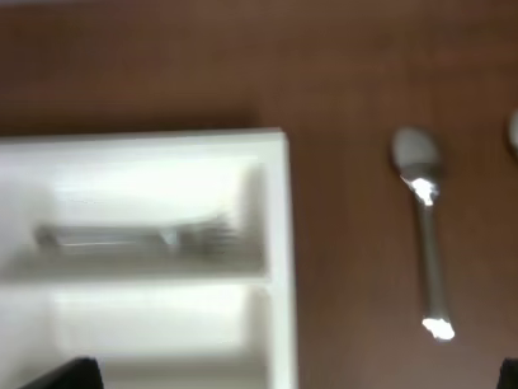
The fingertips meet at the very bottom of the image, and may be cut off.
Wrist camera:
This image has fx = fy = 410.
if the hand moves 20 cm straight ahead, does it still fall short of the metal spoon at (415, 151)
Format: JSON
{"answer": true}
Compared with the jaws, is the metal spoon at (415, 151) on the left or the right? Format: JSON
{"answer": "right"}
